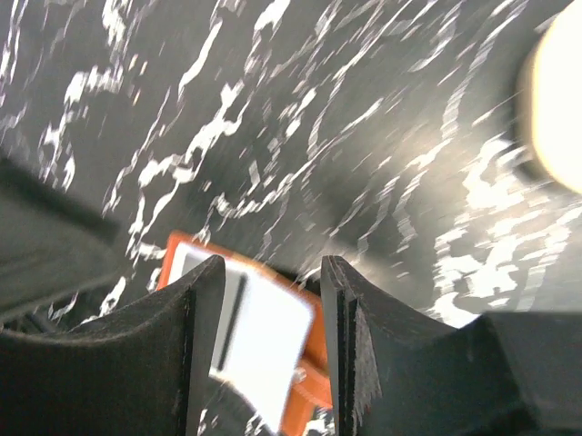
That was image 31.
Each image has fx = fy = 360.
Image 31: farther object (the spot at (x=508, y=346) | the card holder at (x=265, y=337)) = the card holder at (x=265, y=337)
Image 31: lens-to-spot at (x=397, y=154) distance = 234 millimeters
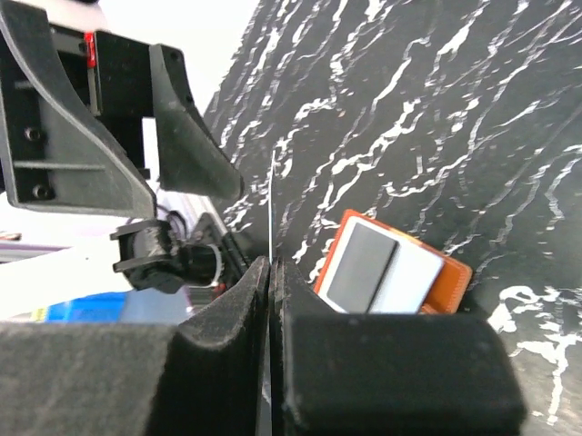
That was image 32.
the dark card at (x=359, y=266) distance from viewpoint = 350 millimeters
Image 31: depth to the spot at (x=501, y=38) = 210 millimeters
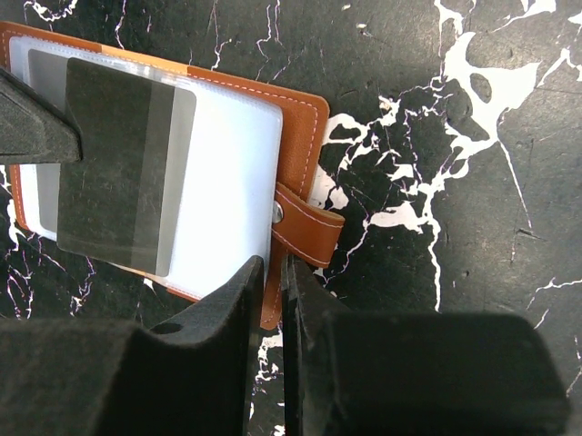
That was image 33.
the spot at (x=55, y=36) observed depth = 155 millimeters
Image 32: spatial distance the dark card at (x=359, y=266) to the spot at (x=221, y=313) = 278 millimeters
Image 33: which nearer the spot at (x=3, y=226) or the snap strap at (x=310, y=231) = the snap strap at (x=310, y=231)
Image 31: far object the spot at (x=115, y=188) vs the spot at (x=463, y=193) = the spot at (x=115, y=188)
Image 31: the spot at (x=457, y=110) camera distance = 221 millimeters
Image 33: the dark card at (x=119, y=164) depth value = 152 millimeters
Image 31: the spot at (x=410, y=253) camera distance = 238 millimeters
